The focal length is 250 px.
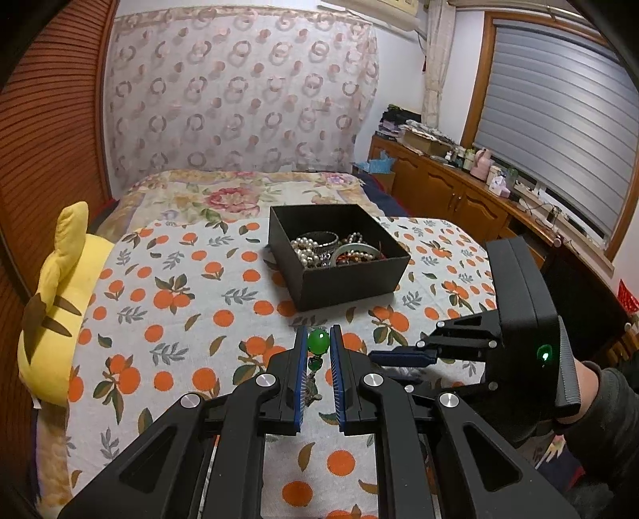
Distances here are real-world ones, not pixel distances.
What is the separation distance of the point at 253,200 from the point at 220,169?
108.7cm

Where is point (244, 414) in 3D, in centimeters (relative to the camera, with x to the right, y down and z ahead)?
(-2.2, 4.2, 6.2)

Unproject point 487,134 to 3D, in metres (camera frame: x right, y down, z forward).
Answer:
(1.363, -1.116, 1.415)

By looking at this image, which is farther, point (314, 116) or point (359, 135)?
point (359, 135)

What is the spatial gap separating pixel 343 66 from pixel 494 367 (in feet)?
7.52

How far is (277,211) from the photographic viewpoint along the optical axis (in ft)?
0.98

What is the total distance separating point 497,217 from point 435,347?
1.39 metres

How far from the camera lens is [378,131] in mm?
2052

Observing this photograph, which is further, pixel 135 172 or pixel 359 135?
pixel 359 135

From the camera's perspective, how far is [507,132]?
123.1 centimetres

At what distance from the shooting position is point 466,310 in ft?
0.96

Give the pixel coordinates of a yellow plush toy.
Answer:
(56, 296)

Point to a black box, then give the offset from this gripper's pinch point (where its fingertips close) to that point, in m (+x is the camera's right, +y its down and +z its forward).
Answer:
[348, 286], offset (0.029, -0.021, 0.117)

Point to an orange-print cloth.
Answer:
(180, 304)

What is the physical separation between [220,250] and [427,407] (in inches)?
11.62

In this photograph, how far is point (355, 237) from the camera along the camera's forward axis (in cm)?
34.6

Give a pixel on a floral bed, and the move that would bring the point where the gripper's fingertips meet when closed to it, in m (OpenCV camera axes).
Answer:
[224,196], offset (-0.450, -0.394, 0.935)

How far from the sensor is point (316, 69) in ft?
4.96

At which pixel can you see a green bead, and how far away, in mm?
[318, 341], 121 mm

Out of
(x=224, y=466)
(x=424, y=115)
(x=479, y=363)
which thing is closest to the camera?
(x=224, y=466)

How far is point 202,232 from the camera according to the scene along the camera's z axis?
1.071 feet

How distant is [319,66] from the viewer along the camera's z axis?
4.920 feet
